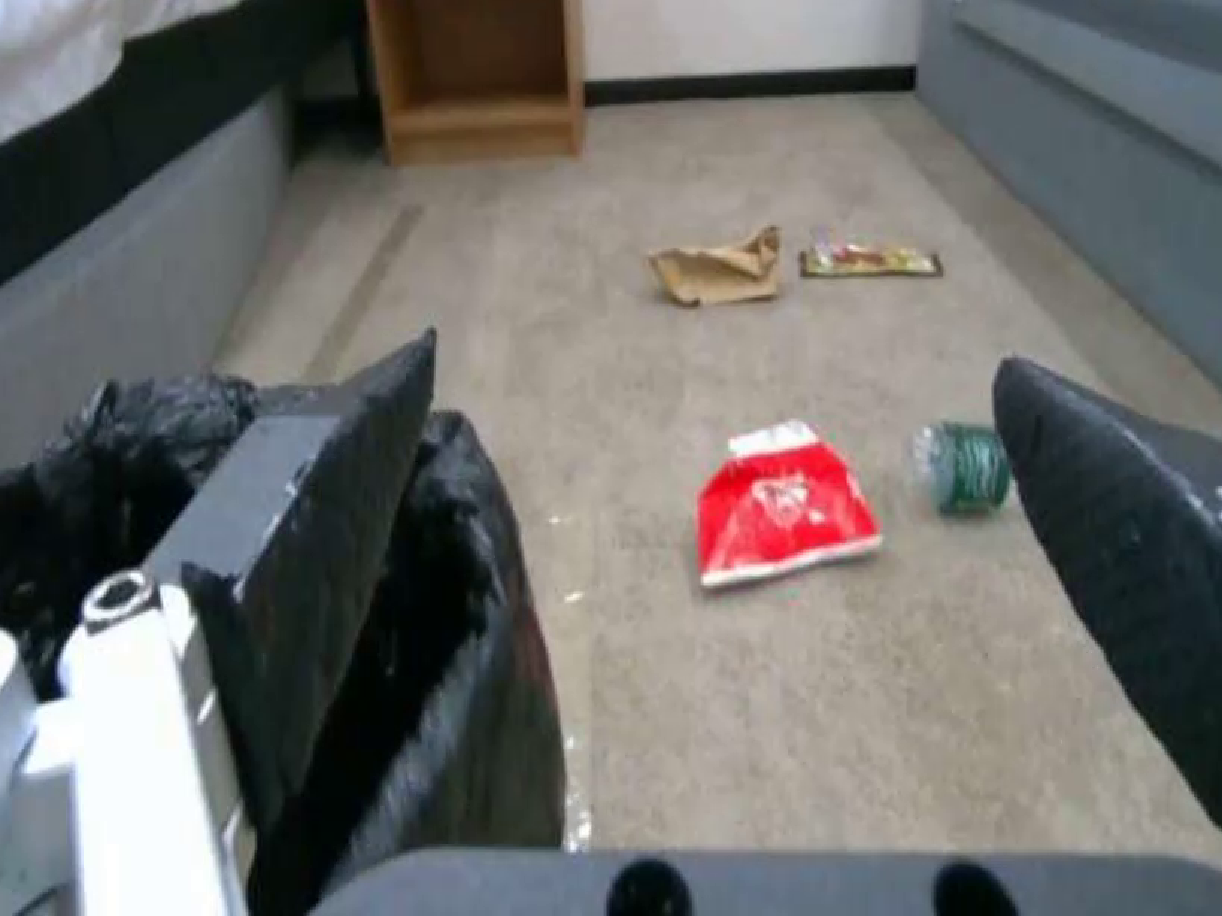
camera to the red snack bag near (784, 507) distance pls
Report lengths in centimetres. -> 66
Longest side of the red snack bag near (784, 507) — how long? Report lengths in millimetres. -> 151
